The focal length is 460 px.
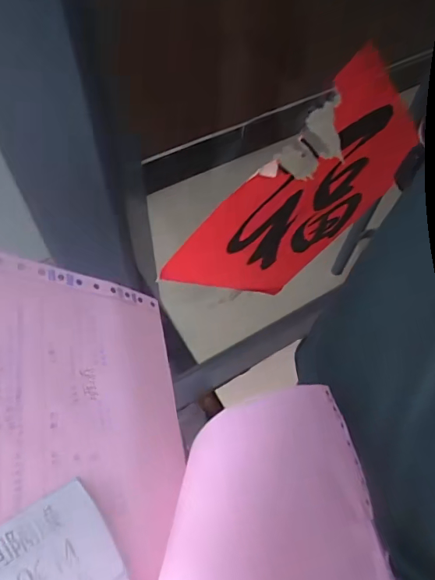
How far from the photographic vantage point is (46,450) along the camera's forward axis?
0.759ft

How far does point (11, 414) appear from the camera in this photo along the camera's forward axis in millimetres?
228

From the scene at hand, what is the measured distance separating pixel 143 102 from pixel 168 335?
79.0 centimetres

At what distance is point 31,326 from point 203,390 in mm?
1176

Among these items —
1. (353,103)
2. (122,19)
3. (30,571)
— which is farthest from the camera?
(353,103)

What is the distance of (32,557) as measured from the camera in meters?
0.201

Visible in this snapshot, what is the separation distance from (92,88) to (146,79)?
0.080 m

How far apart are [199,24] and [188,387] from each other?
3.136ft

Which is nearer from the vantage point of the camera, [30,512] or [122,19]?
[30,512]

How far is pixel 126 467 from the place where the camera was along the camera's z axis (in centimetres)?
25.9

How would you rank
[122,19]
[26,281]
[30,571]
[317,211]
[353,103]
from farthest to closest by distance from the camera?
[317,211] > [353,103] > [122,19] > [26,281] > [30,571]

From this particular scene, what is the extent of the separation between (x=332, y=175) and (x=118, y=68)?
403mm

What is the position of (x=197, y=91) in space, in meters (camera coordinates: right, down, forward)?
(-0.031, -0.311, 0.725)

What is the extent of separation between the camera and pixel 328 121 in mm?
678

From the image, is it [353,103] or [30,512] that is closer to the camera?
[30,512]

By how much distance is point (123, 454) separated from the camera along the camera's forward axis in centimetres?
26.2

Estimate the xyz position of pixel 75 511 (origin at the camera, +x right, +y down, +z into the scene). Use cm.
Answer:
(-6.9, 10.7, 22.4)

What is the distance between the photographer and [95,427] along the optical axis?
0.845ft

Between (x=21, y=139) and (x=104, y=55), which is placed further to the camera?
(x=104, y=55)

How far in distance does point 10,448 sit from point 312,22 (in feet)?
2.387

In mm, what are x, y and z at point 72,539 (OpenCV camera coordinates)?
(-68, 116, 215)

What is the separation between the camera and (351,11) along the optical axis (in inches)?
28.04

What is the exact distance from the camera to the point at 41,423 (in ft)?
0.775
